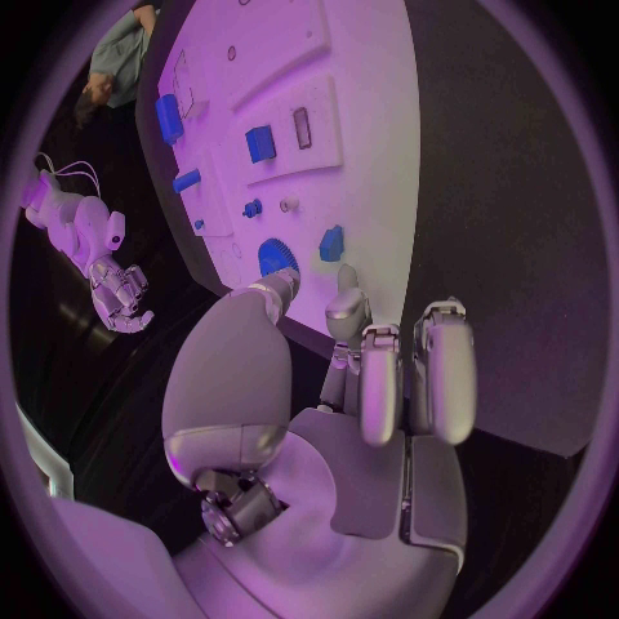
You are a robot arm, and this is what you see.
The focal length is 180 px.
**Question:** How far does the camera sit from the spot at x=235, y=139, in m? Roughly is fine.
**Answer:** approx. 0.14 metres

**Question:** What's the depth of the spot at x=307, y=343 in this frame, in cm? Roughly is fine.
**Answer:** approx. 31 centimetres

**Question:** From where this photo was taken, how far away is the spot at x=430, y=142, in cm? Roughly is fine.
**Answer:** approx. 7 centimetres

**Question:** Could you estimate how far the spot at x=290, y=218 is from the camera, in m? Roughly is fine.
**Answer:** approx. 0.16 metres

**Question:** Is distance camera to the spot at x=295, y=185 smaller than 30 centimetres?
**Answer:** yes

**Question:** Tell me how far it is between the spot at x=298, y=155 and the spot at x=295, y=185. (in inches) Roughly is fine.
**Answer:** approx. 1 inch

